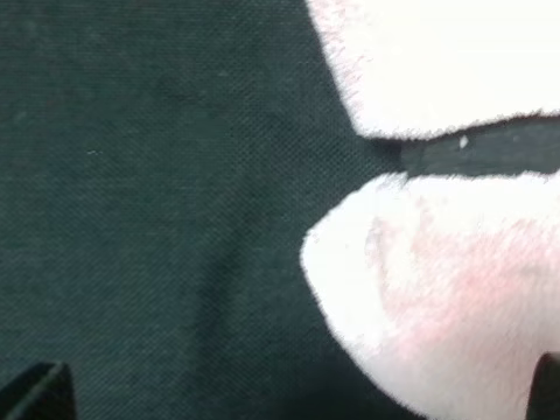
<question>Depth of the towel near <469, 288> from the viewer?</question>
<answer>212 millimetres</answer>
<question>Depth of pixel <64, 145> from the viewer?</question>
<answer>271 millimetres</answer>
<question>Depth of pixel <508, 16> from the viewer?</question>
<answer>194 millimetres</answer>
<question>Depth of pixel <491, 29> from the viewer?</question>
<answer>195 millimetres</answer>
